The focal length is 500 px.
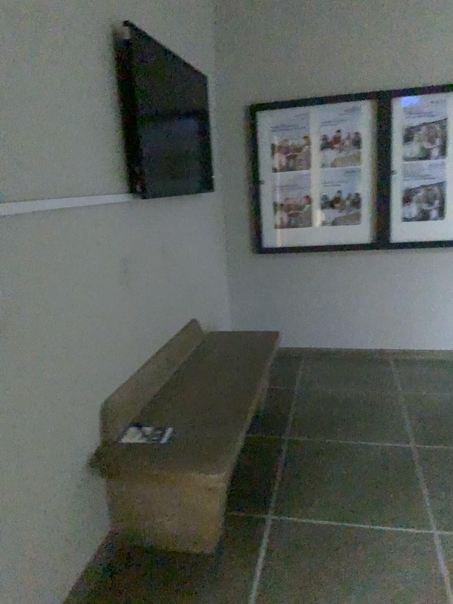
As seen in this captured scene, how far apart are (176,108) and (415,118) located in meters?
1.79

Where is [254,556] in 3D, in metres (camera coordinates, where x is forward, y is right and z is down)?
(1.98, 0.12, 1.03)

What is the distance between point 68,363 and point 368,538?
1.39 m

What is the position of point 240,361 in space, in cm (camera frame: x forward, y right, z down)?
(284, 9, 37)

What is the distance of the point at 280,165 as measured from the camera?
3861mm

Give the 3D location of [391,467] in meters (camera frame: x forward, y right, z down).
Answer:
(2.53, 0.84, 0.86)

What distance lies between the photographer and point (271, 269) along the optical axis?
13.3ft

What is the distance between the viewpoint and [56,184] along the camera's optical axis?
69.5 inches

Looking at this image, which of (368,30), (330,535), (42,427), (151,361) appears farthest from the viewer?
(368,30)

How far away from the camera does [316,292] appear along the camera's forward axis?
403 centimetres

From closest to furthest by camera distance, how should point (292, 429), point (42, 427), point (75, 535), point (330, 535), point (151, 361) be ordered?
1. point (42, 427)
2. point (75, 535)
3. point (330, 535)
4. point (151, 361)
5. point (292, 429)

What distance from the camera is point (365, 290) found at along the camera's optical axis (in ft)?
12.9

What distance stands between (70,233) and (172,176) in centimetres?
104

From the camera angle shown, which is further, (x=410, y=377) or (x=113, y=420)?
(x=410, y=377)

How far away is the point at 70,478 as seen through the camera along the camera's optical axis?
6.07 feet

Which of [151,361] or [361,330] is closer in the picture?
[151,361]

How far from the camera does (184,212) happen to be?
3248 millimetres

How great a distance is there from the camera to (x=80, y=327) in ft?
6.36

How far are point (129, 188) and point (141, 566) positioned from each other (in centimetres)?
161

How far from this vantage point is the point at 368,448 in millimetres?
2707

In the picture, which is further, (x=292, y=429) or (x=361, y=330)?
(x=361, y=330)

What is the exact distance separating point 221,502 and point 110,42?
209 cm

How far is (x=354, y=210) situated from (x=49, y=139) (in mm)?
2614
